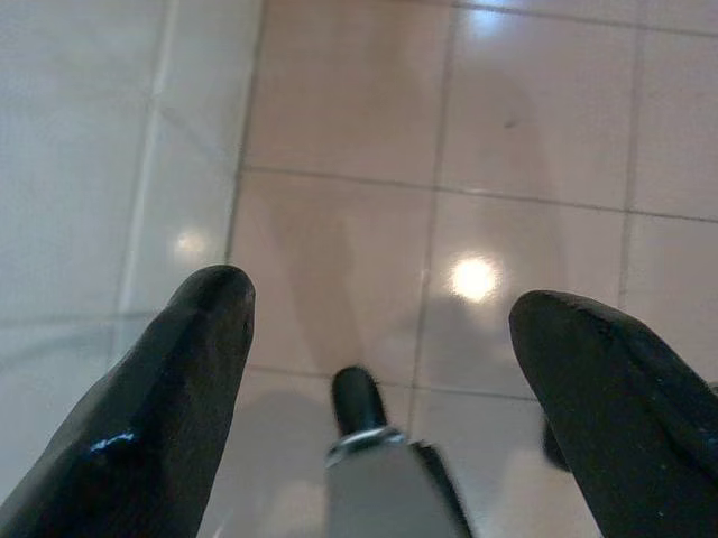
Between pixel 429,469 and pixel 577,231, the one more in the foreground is pixel 429,469.
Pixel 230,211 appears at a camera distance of 655mm.
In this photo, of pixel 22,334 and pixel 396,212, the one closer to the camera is pixel 22,334.
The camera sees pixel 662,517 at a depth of 63mm.
